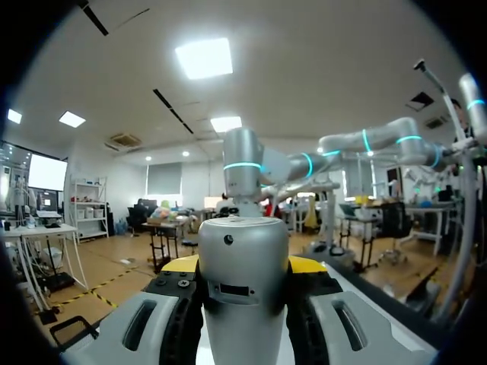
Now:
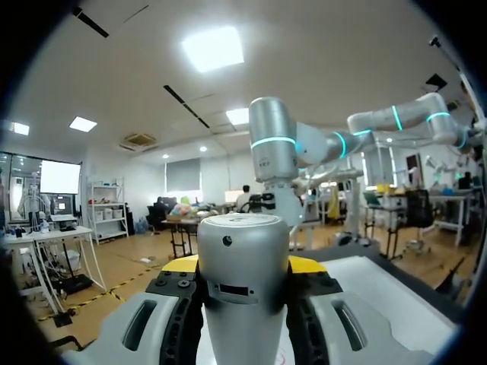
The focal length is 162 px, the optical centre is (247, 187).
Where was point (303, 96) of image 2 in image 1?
[287, 108]
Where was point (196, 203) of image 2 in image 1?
[176, 207]
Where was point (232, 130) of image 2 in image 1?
[215, 137]
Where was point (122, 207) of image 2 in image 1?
[104, 206]
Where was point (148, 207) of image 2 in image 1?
[129, 209]
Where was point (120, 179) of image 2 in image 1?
[103, 178]
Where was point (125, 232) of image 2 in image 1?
[106, 232]
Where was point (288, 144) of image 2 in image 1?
[254, 169]
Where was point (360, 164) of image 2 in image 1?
[338, 176]
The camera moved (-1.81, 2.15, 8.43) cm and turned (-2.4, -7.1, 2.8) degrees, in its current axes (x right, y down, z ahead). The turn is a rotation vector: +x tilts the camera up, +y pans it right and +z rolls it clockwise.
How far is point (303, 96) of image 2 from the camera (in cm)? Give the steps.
Same point in image 1: (287, 108)
Lens distortion: too large to triangulate
Depth ≈ 238.0 cm
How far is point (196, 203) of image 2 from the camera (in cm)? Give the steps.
Same point in image 1: (176, 207)
Lens distortion: too large to triangulate
Depth ≈ 488.5 cm
